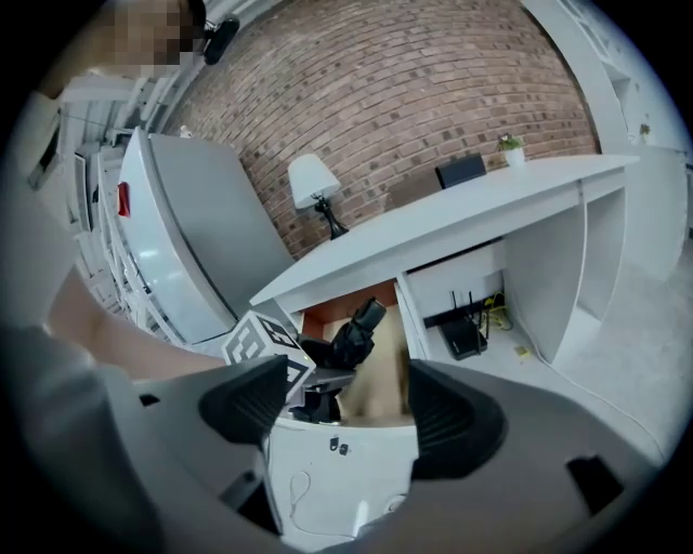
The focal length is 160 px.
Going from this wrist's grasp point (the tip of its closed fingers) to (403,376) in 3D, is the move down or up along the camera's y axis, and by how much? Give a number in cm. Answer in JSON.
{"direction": "down", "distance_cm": 17.9}

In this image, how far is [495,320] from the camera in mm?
711

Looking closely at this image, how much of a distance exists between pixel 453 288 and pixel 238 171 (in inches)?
50.13

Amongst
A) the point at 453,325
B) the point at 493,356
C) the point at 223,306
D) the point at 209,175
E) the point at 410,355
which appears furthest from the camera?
the point at 453,325

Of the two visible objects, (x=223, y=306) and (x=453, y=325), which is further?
(x=453, y=325)

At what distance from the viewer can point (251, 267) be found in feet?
1.976

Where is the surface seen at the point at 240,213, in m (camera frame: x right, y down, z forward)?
(-0.482, -0.279, 0.630)

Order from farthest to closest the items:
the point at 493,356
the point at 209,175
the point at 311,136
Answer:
the point at 311,136 → the point at 493,356 → the point at 209,175

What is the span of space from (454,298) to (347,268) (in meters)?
0.763

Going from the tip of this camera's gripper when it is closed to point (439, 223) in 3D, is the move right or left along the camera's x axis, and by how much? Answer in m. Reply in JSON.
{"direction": "right", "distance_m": 0.145}

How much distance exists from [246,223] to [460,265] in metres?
1.013

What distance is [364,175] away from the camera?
0.707 metres

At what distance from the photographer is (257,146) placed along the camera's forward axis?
0.706m

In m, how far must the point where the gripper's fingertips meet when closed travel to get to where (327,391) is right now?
0.157

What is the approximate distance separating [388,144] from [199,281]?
914mm

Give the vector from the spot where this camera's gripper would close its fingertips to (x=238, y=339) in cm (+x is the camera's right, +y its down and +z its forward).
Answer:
(-11.7, 1.9, 5.2)

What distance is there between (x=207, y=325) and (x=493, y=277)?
1307 millimetres

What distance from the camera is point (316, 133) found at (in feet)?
2.123

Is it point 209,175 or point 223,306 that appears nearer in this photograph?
point 223,306

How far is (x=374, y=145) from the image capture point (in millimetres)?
637

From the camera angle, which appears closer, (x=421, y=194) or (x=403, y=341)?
(x=403, y=341)

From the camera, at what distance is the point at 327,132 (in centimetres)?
63.8

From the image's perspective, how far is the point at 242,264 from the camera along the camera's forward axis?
56.4 centimetres

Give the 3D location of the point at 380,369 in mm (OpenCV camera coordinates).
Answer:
(78, 231, 369)

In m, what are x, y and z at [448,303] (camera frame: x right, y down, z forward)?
(0.556, 0.153, 0.824)

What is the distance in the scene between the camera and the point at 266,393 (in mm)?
65

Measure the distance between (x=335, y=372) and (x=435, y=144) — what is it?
93.4 centimetres
